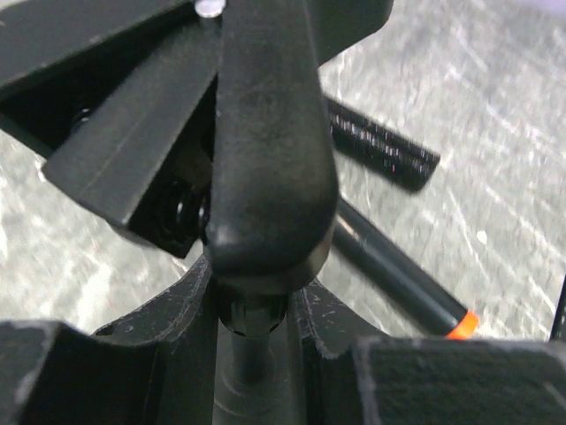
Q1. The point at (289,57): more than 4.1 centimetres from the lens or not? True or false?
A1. true

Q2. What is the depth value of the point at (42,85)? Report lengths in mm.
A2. ~86 millimetres

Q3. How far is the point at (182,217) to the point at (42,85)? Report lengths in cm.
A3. ~4.5 centimetres

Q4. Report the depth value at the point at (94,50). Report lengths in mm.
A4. ~86 millimetres

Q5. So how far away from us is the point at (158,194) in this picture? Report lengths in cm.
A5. ~8.1 centimetres

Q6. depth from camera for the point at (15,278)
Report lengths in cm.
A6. ~27.4 centimetres

